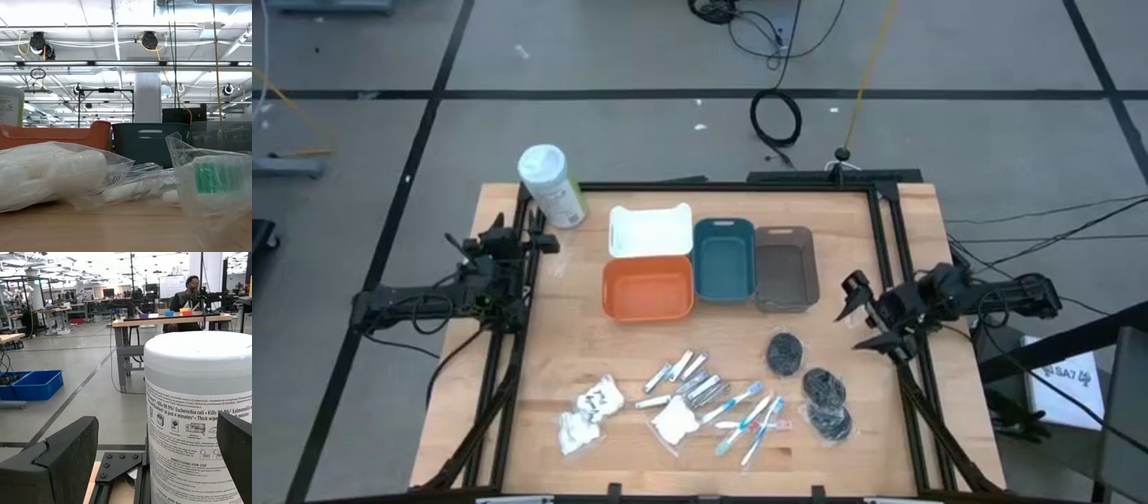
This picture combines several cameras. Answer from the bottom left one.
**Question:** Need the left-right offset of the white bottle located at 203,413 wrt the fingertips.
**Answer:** right: 0.042m

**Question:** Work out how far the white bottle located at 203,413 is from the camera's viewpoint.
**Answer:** approx. 0.172m

